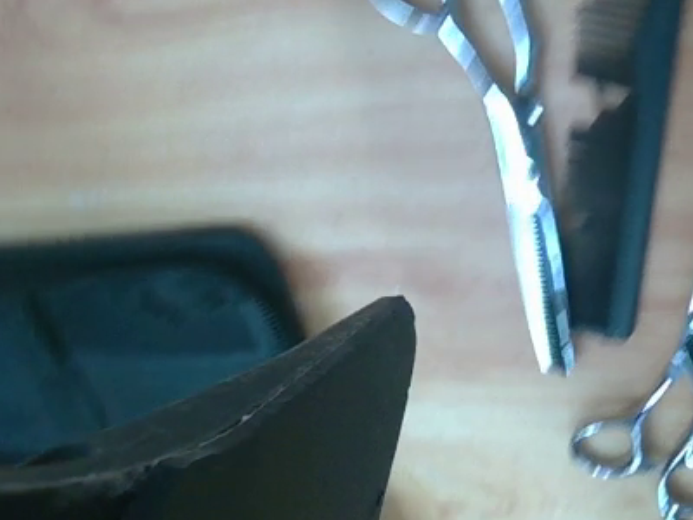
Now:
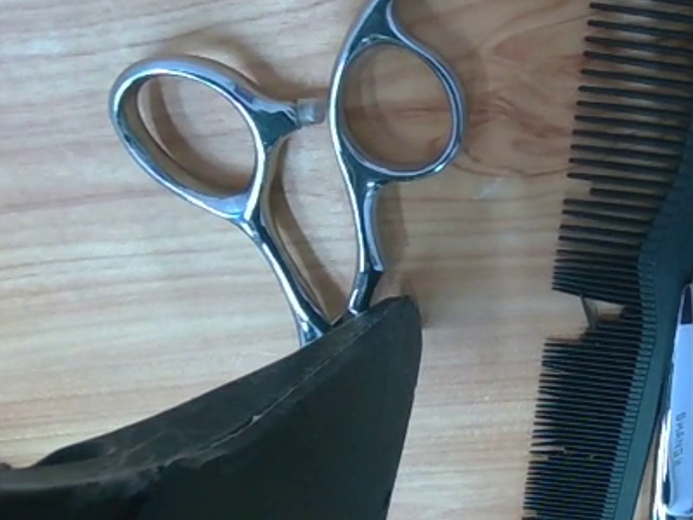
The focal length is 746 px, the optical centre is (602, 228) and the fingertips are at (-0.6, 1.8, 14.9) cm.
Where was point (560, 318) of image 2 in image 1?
[580, 110]
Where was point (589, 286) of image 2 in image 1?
[602, 73]
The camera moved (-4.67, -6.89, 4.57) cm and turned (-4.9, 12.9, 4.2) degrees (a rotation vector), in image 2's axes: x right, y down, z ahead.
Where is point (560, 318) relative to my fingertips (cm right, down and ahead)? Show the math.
Same point in image 1: (580, 110)
Lens distortion: small
Without the rotation = (580, 110) rotated by (4.9, -12.9, -4.2) degrees = (394, 46)
Parallax in y = 46 - 318 = -272 px
Pixels from centre = 46 - 228 = -182 px
Depth = (focal length × move down - pixels from centre × move ahead) / parallax = (746 × (-6.89) - (-182) × 4.57) / (-272) = (-5139.94 - (-831.74)) / (-272) = -4308.2 / (-272) = 15.8 cm
Right of the camera = (x - centre x) × depth / focal length = (560 - 602) × 15.8 / 746 = -0.9 cm
Down from the camera = (y - centre y) × depth / focal length = (318 - 228) × 15.8 / 746 = 1.9 cm
Offset = (right, down, depth) - fingertips = (-0.9, 1.9, 15.8) - (-0.6, 1.8, 14.9) = (-0.3, 0.1, 0.9) cm
If I closed now, would that point be between the fingertips? yes
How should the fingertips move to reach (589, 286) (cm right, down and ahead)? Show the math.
Same point in image 1: (602, 73)
Lens distortion: small
Without the rotation = (602, 73) rotated by (4.9, -12.9, -4.2) degrees = (415, 6)
Parallax in y = 6 - 286 = -280 px
Pixels from centre = 6 - 228 = -222 px
Depth = (focal length × move down - pixels from centre × move ahead) / parallax = (746 × (-6.89) - (-222) × 4.57) / (-280) = (-5139.94 - (-1014.54)) / (-280) = -4125.4 / (-280) = 14.7 cm
Right of the camera = (x - centre x) × depth / focal length = (589 - 602) × 14.7 / 746 = -0.3 cm
Down from the camera = (y - centre y) × depth / focal length = (286 - 228) × 14.7 / 746 = 1.1 cm
Offset = (right, down, depth) - fingertips = (-0.3, 1.1, 14.7) - (-0.6, 1.8, 14.9) = (0.3, -0.7, -0.2) cm
If I closed now, would that point be between the fingertips? yes
